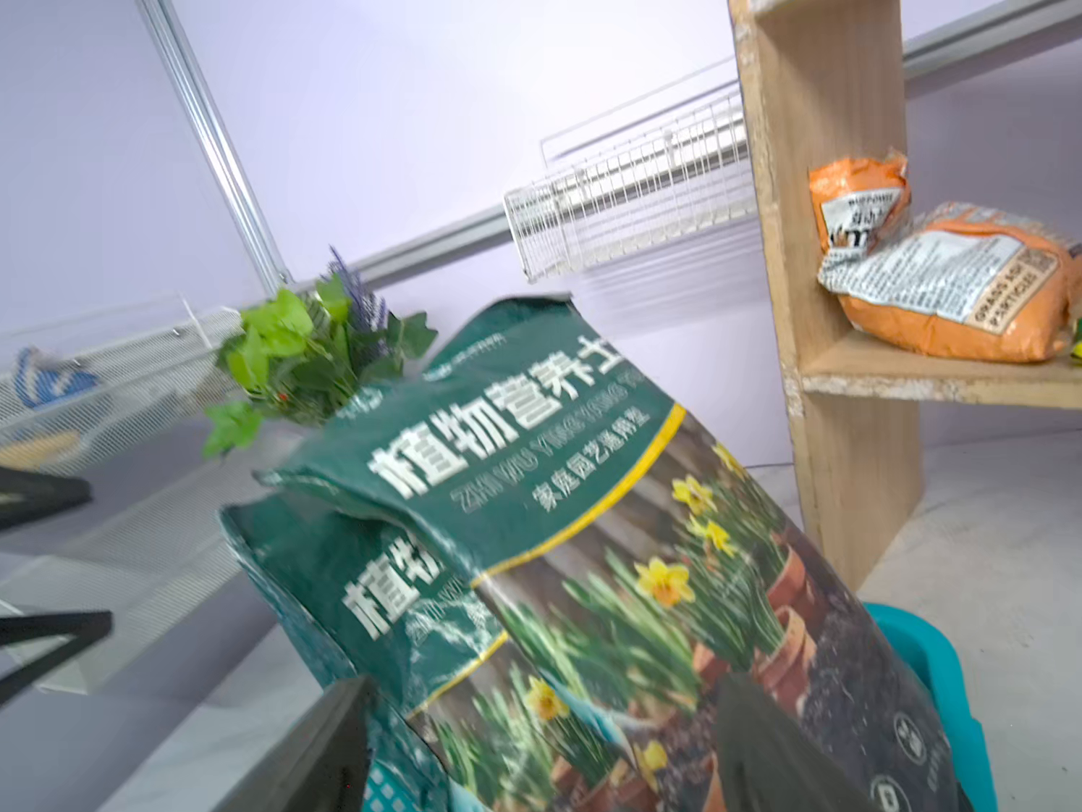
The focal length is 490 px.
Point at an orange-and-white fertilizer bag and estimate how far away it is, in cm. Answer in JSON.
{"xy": [965, 282], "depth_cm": 27.2}
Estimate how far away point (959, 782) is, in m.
0.20
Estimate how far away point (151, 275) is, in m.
0.64
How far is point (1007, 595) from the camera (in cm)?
38.4
